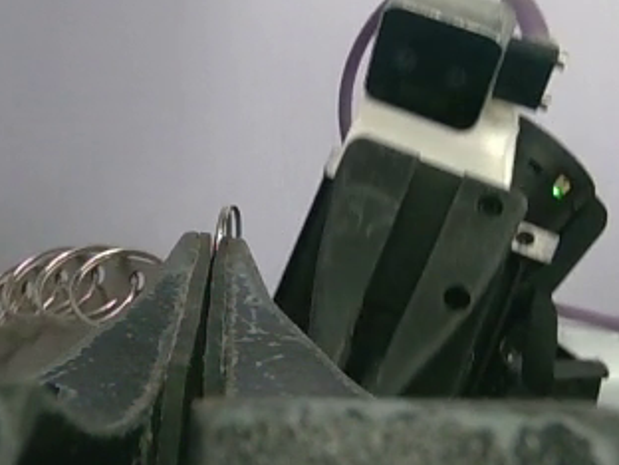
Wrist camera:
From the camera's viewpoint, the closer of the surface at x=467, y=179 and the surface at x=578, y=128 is the surface at x=467, y=179.
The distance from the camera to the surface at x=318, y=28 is 71.4cm.
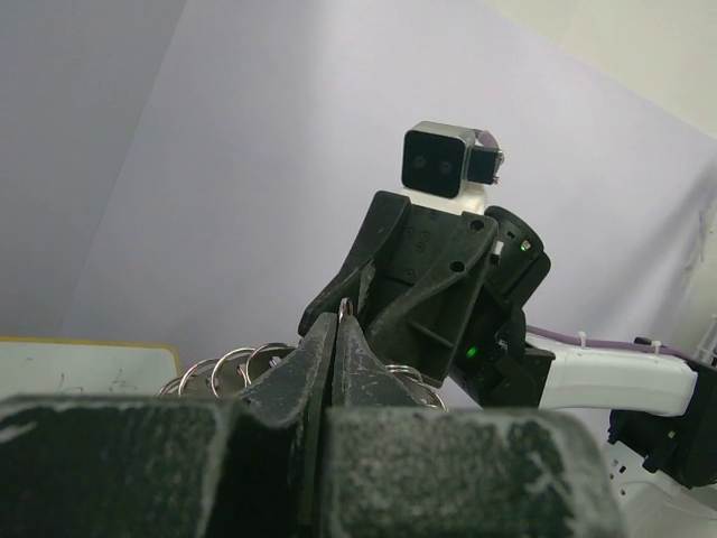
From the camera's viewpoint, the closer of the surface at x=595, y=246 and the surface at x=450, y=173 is the surface at x=450, y=173.
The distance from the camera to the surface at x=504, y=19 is 71.3cm.
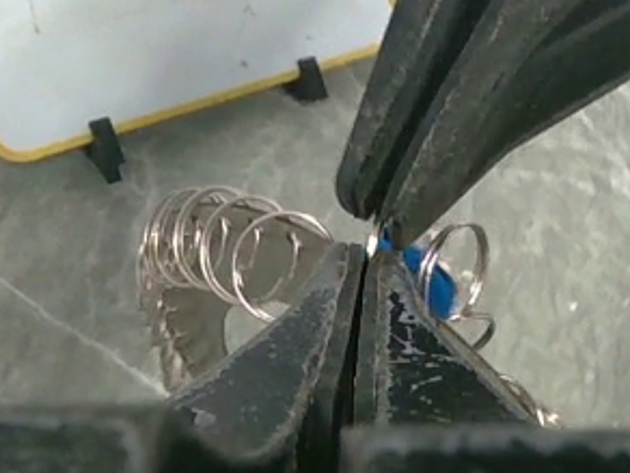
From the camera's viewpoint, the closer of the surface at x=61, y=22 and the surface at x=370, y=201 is the surface at x=370, y=201.
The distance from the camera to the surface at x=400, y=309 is 11.1cm.
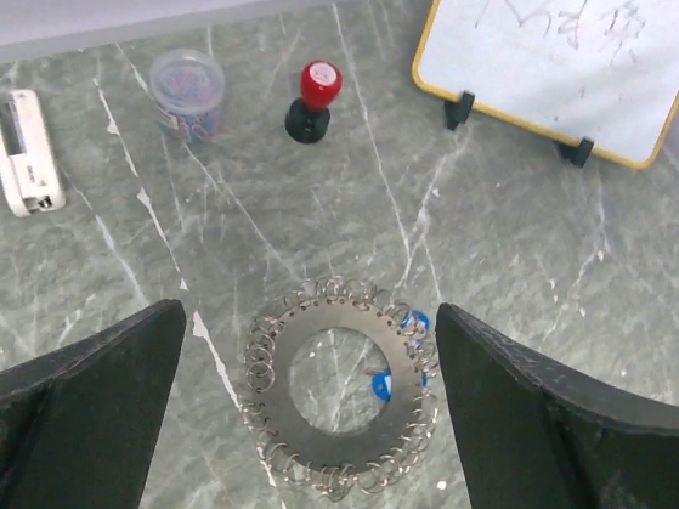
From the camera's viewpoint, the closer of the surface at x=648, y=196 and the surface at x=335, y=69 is the surface at x=335, y=69.
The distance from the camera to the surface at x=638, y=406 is 7.3cm.
